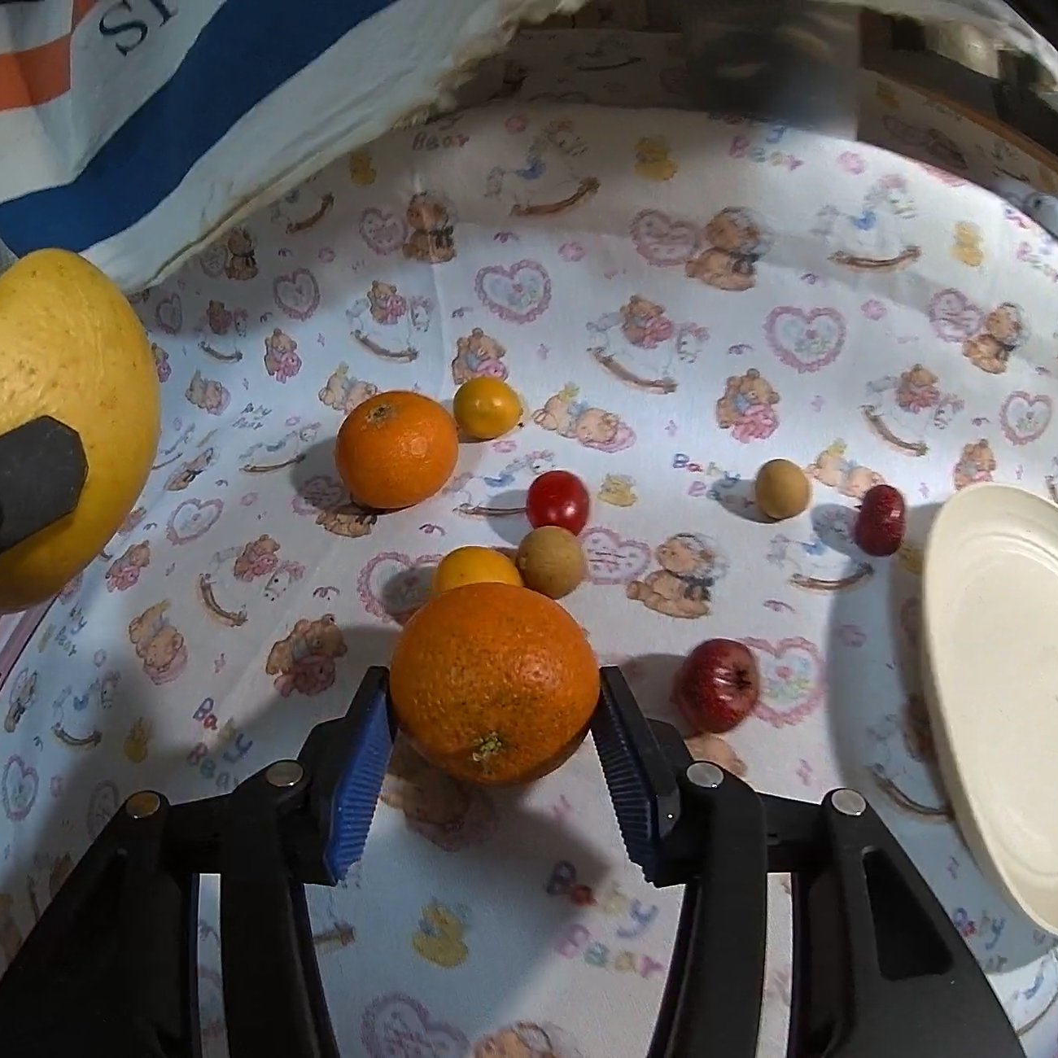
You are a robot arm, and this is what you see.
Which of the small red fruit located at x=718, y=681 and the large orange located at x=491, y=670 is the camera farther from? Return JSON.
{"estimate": "small red fruit"}
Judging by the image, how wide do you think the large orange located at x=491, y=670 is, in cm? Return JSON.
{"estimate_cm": 4.4}
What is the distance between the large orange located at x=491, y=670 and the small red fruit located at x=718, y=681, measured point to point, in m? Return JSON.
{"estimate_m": 0.065}
